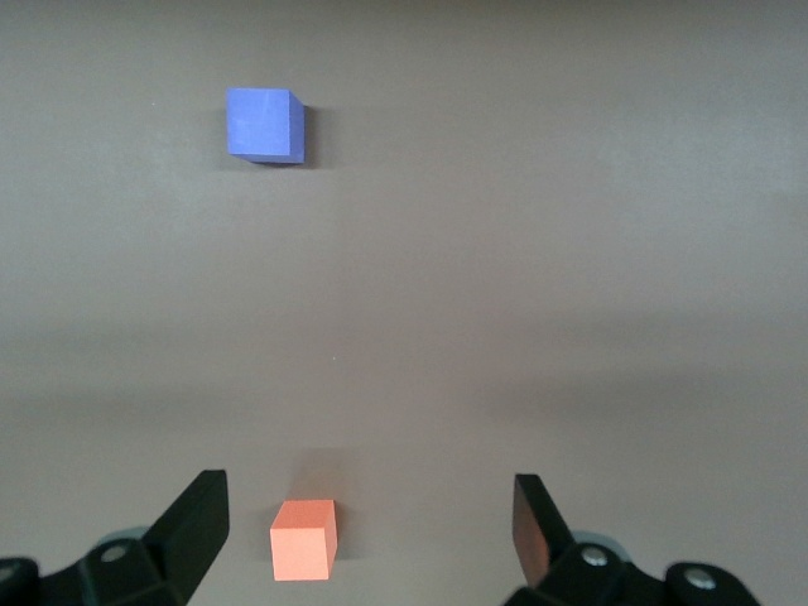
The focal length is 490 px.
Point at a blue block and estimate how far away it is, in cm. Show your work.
Pixel: (265, 116)
Edge pixels: (227, 126), (303, 126)
Apparent size = 303 - 227 = 76 px
Physical size ≈ 7.2 cm
Depth = focal length × physical size / apparent size = 490 × 7.2 / 76 = 46.4 cm
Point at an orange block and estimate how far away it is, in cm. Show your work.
Pixel: (304, 527)
Edge pixels: (270, 540), (336, 540)
Apparent size = 336 - 270 = 66 px
Physical size ≈ 7.6 cm
Depth = focal length × physical size / apparent size = 490 × 7.6 / 66 = 56.4 cm
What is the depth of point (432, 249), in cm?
53.4
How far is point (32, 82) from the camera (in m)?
0.511
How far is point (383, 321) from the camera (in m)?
0.548
